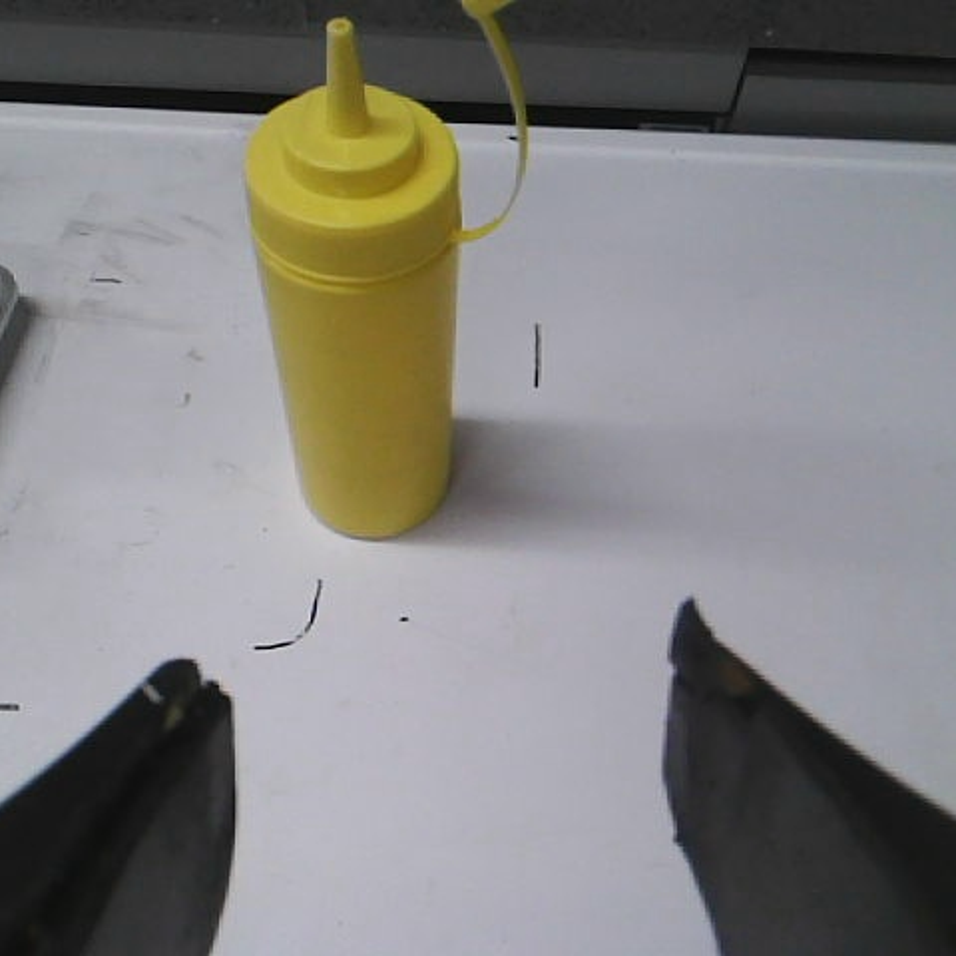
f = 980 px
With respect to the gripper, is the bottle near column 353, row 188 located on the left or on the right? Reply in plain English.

Left, no doubt.

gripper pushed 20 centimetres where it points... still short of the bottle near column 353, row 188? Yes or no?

no

